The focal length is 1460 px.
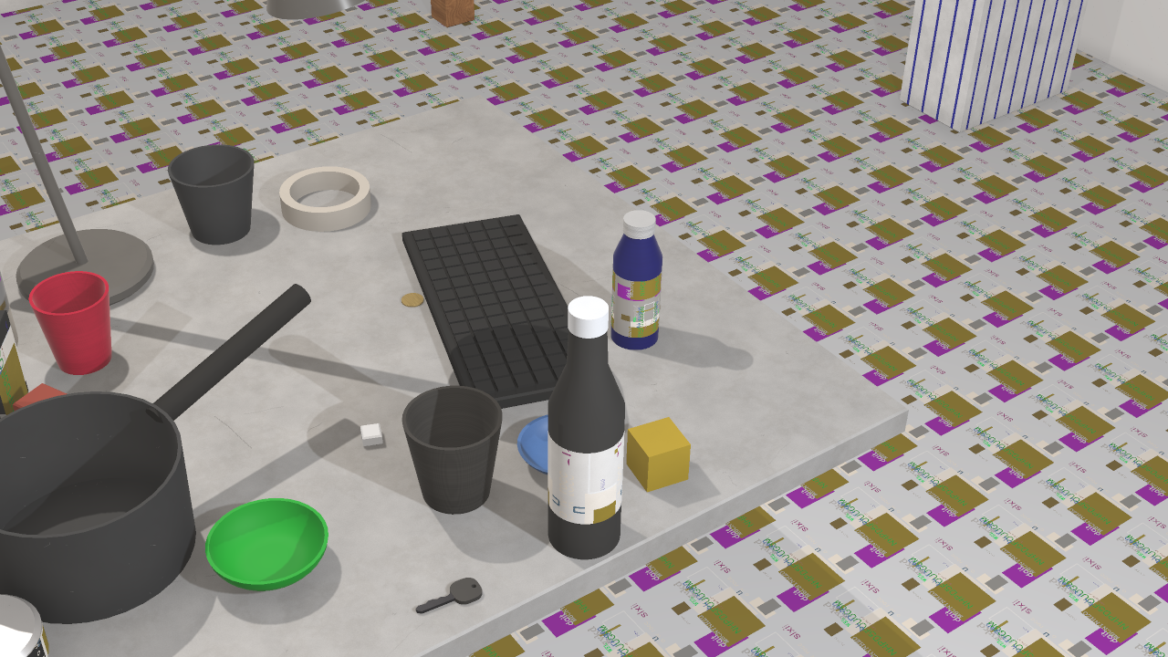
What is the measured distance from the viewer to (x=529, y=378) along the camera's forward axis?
134.8cm

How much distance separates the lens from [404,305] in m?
1.47

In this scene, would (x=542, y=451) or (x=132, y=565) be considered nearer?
(x=132, y=565)

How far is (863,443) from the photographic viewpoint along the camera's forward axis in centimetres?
133.1

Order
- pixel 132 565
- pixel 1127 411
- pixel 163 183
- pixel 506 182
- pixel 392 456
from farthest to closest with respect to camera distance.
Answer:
pixel 163 183
pixel 1127 411
pixel 506 182
pixel 392 456
pixel 132 565

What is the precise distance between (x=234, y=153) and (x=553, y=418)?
0.62 meters

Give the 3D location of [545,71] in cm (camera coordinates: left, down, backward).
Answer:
(9.9, -65.7, -373.0)

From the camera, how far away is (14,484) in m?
1.20

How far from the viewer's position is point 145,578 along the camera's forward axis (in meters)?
1.13

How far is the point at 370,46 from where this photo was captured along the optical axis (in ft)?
12.58

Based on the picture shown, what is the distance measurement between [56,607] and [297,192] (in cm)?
63.3

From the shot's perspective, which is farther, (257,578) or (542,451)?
(542,451)

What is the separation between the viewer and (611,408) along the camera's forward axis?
1.11m

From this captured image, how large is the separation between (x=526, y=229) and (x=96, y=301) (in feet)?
1.46

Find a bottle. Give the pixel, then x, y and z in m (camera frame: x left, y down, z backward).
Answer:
(636, 284), at (-0.049, -0.041, -1.366)

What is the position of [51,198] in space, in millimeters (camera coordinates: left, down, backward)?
(527, -129, -1443)

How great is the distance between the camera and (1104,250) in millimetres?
3095

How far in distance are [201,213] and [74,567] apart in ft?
1.72

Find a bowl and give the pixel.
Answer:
(266, 544)
